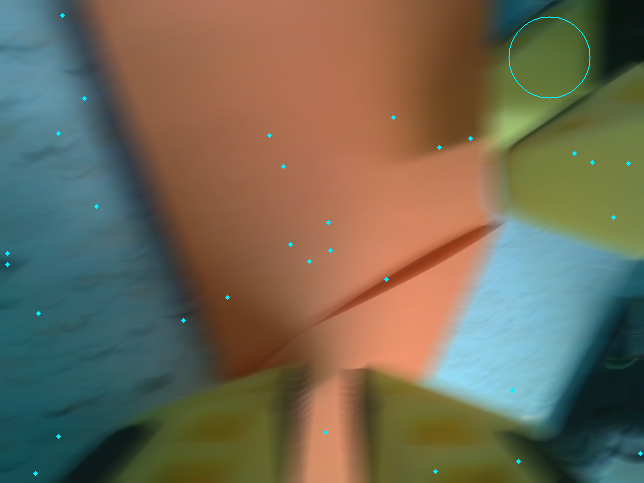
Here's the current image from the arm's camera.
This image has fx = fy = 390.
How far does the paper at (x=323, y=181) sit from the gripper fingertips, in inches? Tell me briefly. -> It measures 2 inches.
